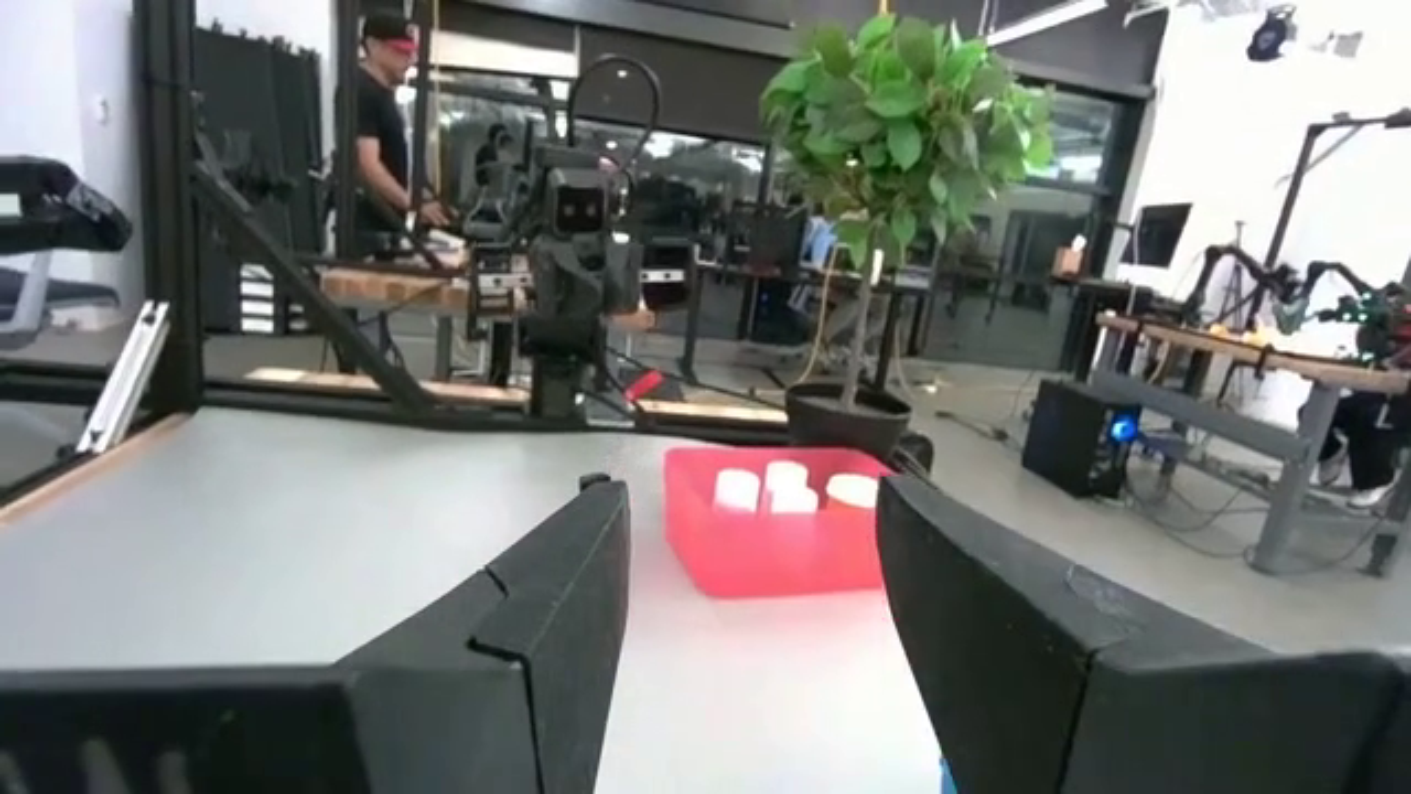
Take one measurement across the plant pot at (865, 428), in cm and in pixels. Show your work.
Actual size ≈ 10.6 cm
Edges: (785, 407), (904, 429)
Size in the image = √((904 − 785)² + (429 − 407)²) = 121 px
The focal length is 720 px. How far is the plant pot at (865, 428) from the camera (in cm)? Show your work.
Distance = focal length × actual size ÷ size in the image = 720 × 10.6 ÷ 121 = 63.1 cm
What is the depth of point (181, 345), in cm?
67.1
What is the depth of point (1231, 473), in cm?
304.8
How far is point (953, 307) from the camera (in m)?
5.078
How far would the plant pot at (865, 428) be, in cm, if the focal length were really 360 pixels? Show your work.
Distance = focal length × actual size ÷ size in the image = 360 × 10.6 ÷ 121 = 31.5 cm
